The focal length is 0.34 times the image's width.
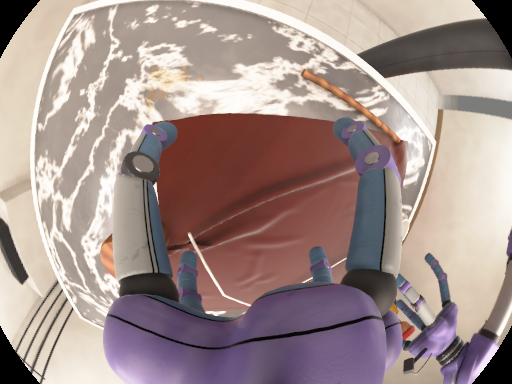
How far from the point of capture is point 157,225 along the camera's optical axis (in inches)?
2.44

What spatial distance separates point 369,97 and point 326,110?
129 mm

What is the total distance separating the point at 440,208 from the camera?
118.2cm

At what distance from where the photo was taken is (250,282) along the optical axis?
0.370 m

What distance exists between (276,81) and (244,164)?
0.501 ft

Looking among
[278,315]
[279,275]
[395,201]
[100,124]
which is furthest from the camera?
[279,275]

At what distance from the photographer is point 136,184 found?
6.4cm

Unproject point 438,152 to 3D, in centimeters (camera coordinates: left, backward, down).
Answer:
(-227.4, -126.5, -49.2)

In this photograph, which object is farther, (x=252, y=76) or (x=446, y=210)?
(x=446, y=210)

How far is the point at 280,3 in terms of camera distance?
2.283ft

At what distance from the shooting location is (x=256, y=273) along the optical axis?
360mm

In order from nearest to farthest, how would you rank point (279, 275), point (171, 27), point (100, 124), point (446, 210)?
point (171, 27) < point (100, 124) < point (279, 275) < point (446, 210)

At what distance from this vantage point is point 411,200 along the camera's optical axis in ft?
1.348

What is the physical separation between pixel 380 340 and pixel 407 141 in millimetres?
530

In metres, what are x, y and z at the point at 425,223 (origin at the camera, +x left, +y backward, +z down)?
(-2.027, -1.352, 0.377)

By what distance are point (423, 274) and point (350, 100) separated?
7.449ft

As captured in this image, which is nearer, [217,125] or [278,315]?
[278,315]

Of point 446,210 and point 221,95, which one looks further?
point 446,210

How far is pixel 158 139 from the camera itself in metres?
0.100

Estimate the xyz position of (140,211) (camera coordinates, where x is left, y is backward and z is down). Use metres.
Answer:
(0.046, -0.058, 0.008)

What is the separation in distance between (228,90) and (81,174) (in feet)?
1.096

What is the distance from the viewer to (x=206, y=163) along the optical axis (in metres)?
0.272

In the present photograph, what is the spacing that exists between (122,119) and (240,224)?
286mm
